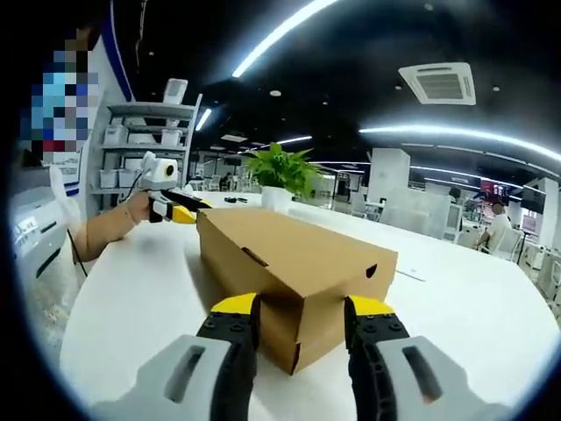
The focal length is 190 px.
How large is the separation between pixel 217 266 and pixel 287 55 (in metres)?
2.726

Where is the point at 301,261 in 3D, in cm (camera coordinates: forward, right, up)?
(14.0, 0.4, -3.7)

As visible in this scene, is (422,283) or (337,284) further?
(422,283)

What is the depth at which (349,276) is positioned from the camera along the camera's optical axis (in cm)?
12.2

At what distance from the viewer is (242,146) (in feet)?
17.786

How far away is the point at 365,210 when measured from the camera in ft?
11.260

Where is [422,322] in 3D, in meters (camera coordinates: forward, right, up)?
(0.177, 0.174, -0.149)

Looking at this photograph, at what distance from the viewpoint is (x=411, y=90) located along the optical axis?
1.897 m

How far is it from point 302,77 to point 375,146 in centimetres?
368.6

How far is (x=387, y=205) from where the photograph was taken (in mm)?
1153

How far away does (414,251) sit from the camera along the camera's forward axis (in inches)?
20.19

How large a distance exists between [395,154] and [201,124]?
19.493ft

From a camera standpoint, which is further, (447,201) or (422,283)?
(447,201)

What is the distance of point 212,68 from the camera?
206.3 cm

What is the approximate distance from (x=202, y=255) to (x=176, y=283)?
9.0 centimetres

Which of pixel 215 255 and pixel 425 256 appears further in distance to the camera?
pixel 425 256

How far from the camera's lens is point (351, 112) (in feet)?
10.650

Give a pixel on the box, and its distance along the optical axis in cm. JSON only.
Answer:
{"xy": [280, 254], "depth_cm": 15.2}
